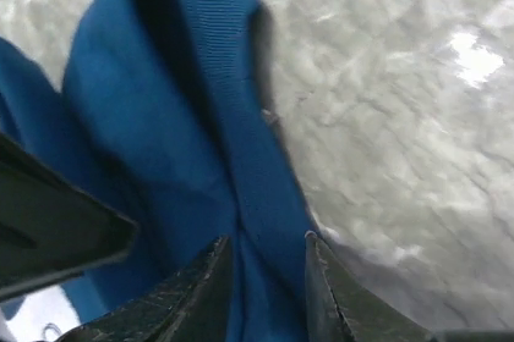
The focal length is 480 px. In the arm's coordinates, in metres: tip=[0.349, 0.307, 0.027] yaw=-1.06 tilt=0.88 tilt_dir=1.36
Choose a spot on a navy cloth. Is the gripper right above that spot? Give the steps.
Navy cloth: pixel (157, 128)
Spot straight below the gripper: (284, 239)
Error right in the image ≈ -0.049 m
Error up in the image ≈ 0.032 m
Image right, in the arm's axes = (cos(yaw), sin(yaw)) = (cos(-1.06), sin(-1.06)) = (0.489, -0.872)
Image up, in the arm's axes = (-sin(yaw), cos(yaw)) = (0.872, 0.489)
Move = error right × image right + error up × image up = -0.049 × (0.489, -0.872) + 0.032 × (0.872, 0.489) = (0.004, 0.058) m
Target = tip + move = (0.349, 0.307) + (0.004, 0.058) = (0.353, 0.365) m
Distance to move = √(0.004² + 0.058²) = 0.058 m
Lined up (within 0.02 m)? 0.058 ≥ 0.02, so no
